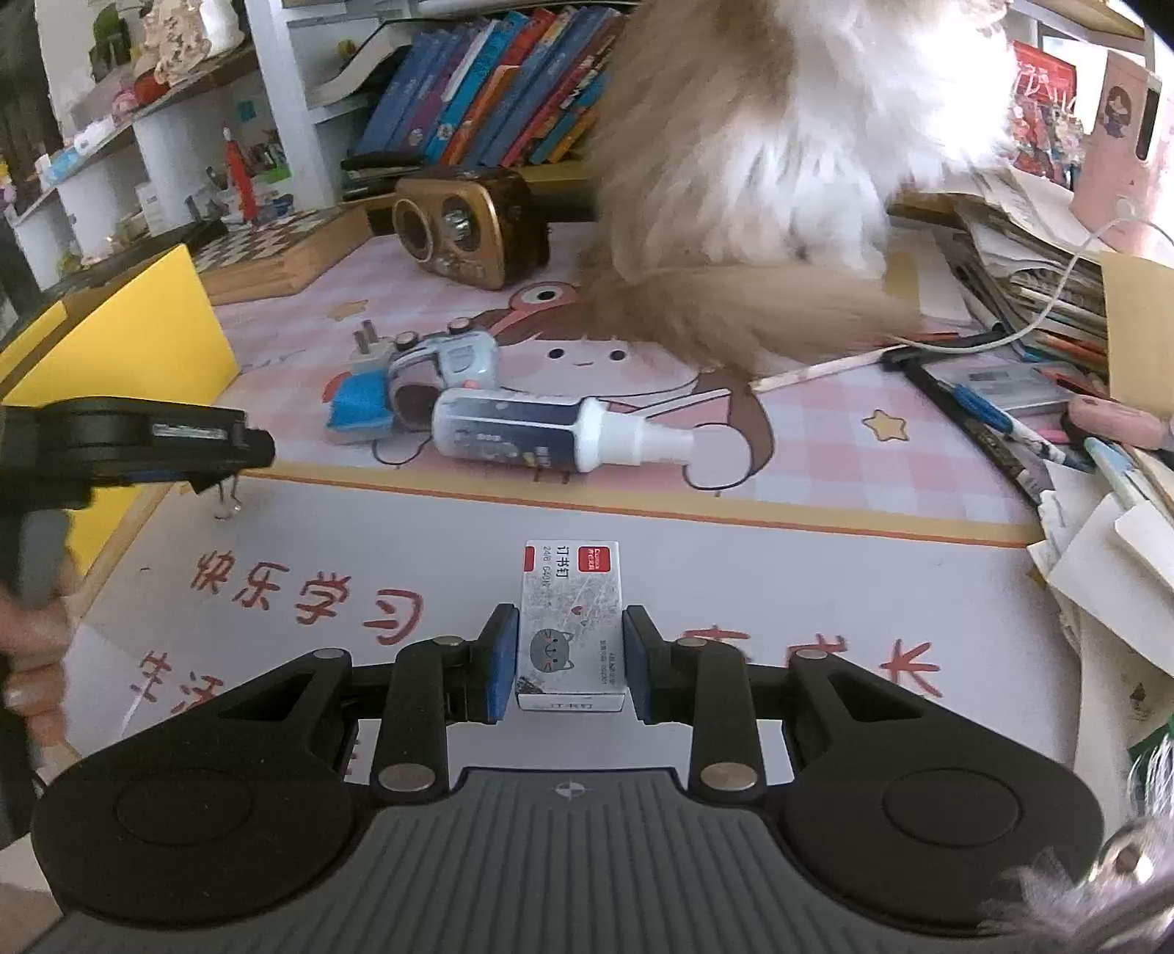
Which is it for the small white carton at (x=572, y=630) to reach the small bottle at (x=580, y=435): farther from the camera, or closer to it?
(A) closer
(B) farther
B

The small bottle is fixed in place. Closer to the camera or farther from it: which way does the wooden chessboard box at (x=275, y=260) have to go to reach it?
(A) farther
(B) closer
B

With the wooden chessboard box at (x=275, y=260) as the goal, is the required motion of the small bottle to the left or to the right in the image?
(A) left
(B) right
A

